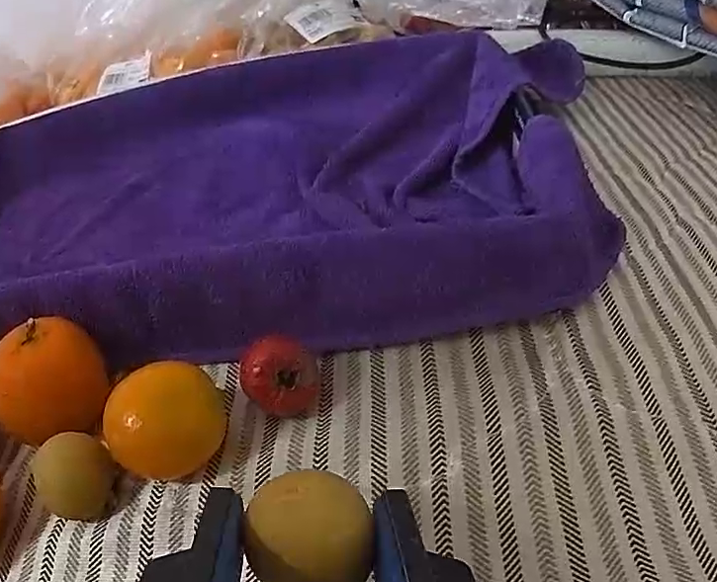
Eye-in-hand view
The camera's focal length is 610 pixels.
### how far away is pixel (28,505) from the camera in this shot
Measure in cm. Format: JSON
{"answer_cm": 16.1}

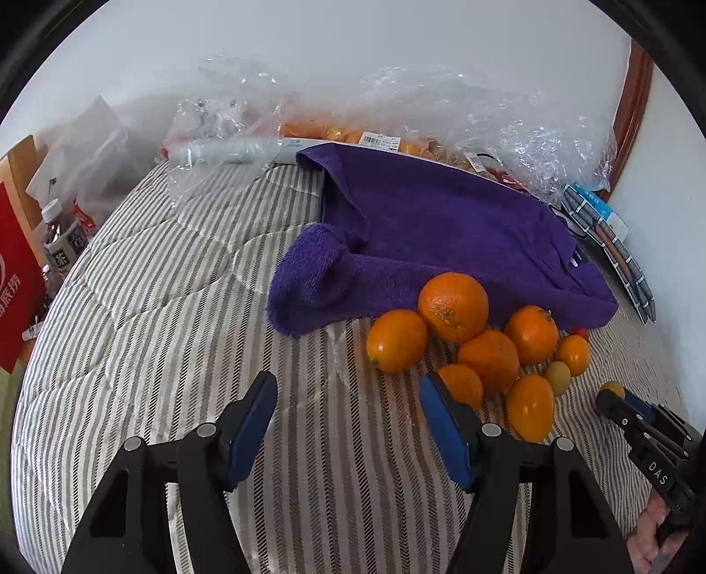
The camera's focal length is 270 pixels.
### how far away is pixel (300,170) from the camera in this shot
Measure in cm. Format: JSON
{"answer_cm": 29.5}

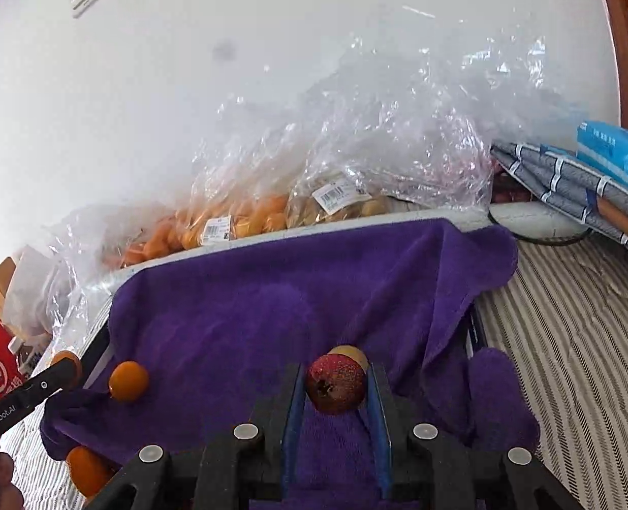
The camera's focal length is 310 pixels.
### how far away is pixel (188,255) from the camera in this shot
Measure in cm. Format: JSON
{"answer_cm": 31.7}

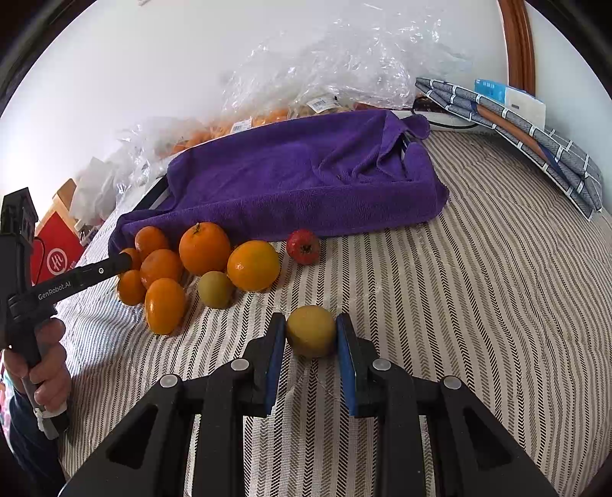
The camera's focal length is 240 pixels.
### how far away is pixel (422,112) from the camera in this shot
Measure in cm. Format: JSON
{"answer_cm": 27.0}

